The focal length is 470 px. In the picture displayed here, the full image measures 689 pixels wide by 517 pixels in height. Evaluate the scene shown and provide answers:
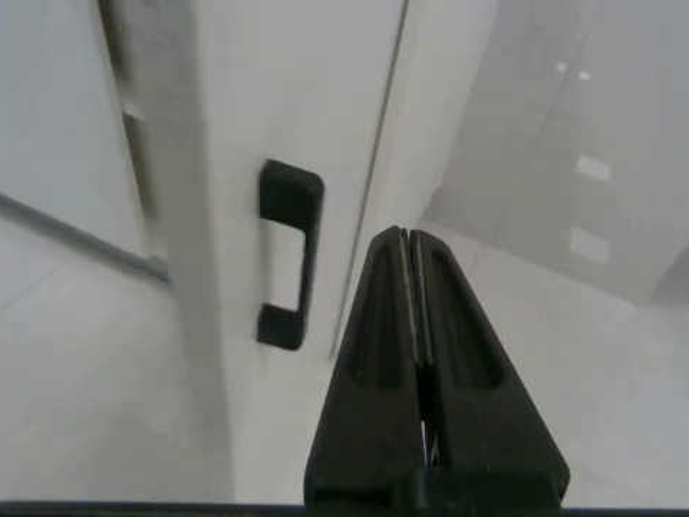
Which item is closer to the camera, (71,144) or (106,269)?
(71,144)

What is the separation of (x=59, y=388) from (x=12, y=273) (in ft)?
1.050

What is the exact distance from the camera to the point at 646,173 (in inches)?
35.27

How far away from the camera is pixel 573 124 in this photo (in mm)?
905

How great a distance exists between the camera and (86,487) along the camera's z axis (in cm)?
70.9

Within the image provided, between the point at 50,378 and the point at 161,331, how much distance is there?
0.191m

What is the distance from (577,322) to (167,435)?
36.12 inches

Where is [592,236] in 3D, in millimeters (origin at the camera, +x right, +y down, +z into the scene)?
(555, -49, 1018)

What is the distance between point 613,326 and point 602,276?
143 mm

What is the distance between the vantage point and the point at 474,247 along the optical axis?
1.173 m

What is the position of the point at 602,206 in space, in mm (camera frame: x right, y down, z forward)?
(551, -112, 970)

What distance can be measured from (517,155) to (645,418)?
1.993 feet

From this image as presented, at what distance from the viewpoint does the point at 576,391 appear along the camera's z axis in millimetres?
947

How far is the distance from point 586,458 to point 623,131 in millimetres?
628

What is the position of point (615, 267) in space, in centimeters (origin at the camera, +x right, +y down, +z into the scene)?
(61.9, 2.2, 103.5)

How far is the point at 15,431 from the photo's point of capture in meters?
0.757

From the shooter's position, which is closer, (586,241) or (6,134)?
(6,134)

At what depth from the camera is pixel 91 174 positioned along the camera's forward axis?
72.9cm

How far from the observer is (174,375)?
2.840 feet

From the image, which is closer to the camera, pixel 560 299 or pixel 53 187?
pixel 53 187

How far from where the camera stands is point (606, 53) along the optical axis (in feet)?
2.681
